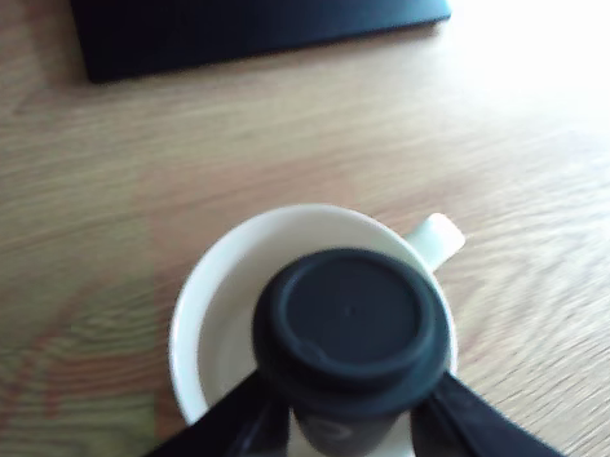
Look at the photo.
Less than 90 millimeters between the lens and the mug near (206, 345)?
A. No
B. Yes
A.
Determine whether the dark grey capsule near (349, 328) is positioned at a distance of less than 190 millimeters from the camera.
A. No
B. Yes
B.
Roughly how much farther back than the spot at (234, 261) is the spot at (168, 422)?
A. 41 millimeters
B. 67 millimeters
A.
